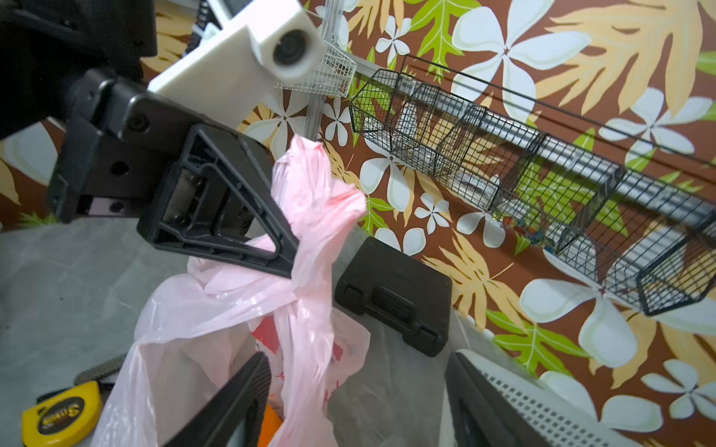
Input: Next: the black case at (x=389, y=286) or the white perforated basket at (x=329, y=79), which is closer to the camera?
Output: the black case
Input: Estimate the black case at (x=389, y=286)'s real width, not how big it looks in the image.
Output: about 23 cm
